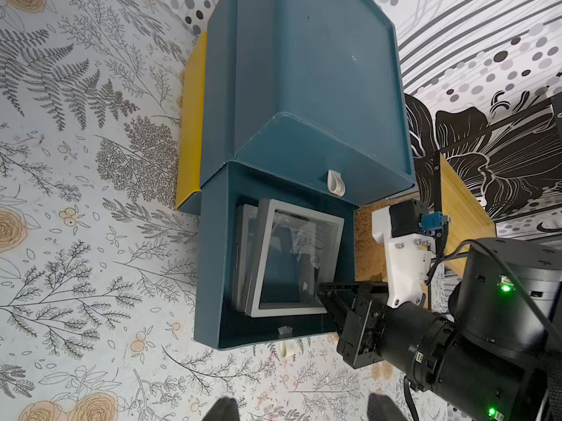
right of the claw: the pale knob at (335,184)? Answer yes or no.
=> yes
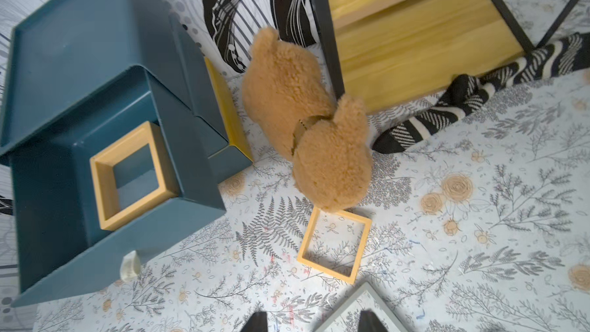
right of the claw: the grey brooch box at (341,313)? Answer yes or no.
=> yes
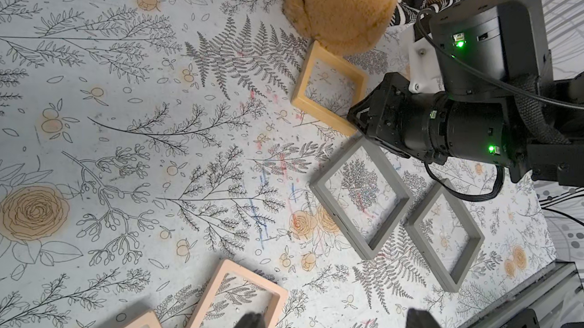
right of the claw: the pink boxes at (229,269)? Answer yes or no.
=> no
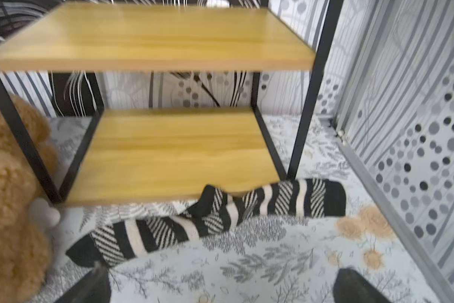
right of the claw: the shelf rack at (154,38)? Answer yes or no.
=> no
